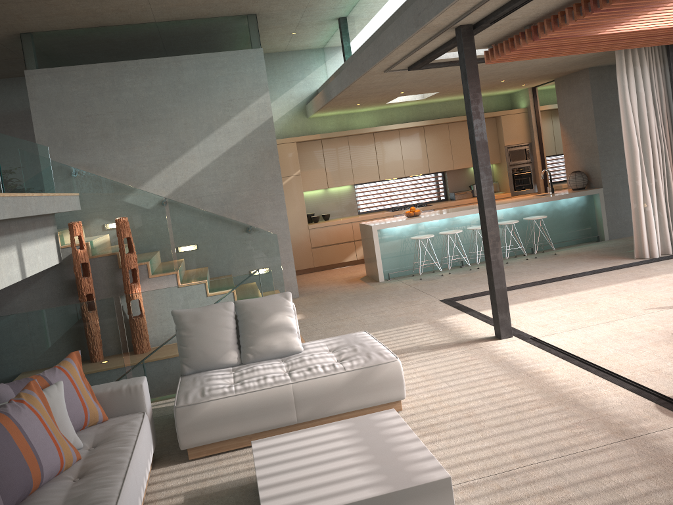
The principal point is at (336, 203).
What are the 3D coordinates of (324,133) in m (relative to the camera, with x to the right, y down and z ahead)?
(-0.22, -1.32, 10.96)

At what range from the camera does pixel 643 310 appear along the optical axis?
580 cm

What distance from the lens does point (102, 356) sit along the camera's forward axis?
5009 mm

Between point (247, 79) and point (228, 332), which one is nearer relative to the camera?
point (228, 332)

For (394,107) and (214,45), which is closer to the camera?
(214,45)

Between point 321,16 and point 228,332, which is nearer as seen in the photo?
point 228,332

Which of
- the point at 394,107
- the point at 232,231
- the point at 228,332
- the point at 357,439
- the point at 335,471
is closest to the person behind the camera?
the point at 335,471

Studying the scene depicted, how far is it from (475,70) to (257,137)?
4137 millimetres

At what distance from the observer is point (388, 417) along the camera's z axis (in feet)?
11.6

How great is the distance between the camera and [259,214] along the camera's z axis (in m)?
8.70

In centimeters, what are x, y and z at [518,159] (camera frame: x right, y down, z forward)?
(371, -90, 1180)

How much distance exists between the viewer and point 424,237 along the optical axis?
8.86 meters

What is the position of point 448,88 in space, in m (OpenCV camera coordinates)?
(1.91, -1.97, 9.91)

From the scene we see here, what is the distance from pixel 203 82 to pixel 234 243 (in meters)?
2.65

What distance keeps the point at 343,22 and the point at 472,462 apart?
7642 millimetres

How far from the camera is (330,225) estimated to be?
1101 centimetres

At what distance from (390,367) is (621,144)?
25.2ft

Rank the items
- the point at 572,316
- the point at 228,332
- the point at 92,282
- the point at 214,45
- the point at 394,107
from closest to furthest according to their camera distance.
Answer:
the point at 228,332, the point at 572,316, the point at 92,282, the point at 214,45, the point at 394,107

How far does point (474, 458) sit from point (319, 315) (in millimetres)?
4193

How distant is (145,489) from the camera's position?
351 centimetres

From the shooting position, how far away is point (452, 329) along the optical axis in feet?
19.7

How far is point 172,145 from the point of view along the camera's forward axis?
8.42 meters

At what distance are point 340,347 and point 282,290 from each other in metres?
2.92
